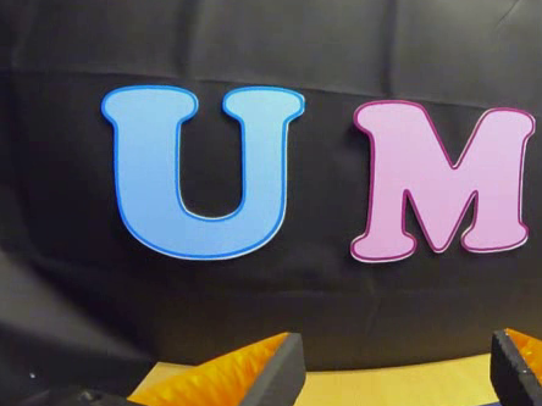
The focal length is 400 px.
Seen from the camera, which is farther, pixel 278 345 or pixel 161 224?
pixel 161 224

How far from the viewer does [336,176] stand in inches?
23.63

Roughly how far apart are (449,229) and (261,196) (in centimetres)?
31.5

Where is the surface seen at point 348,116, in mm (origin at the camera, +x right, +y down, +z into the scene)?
(118, -154, 586)

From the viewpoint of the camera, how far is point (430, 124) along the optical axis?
575 millimetres

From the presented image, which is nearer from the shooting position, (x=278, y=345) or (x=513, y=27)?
(x=278, y=345)

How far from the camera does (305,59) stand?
582mm

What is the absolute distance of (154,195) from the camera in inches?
24.02

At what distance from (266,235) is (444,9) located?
0.541 m

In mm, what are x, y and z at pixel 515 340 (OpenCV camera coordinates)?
(86, 64, 119)

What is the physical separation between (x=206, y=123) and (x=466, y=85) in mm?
438

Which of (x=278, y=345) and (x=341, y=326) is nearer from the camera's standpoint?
(x=278, y=345)

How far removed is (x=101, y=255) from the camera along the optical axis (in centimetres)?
65.2

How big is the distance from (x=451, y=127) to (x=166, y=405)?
24.11 inches

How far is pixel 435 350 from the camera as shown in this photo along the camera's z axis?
66.9 cm

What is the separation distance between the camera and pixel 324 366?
0.698m

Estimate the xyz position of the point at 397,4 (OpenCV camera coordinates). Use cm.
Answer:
(19.3, -38.3, 55.5)

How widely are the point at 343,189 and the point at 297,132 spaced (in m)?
0.125

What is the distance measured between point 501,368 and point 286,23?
618 mm

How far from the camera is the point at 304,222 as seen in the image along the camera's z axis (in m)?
0.619

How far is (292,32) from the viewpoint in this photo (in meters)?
0.580
